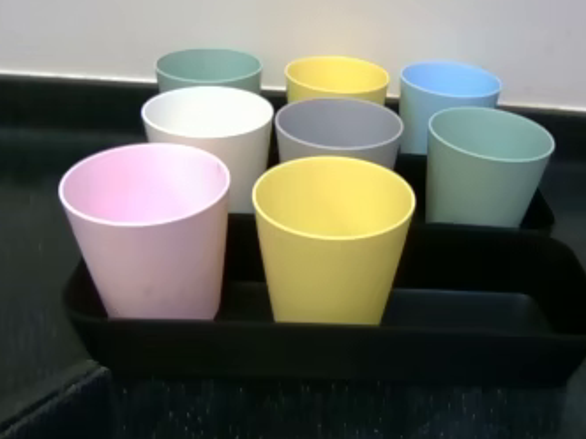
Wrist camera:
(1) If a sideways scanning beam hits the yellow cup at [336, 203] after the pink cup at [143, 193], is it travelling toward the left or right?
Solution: right
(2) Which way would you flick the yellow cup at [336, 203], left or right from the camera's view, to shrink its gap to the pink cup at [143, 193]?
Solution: left
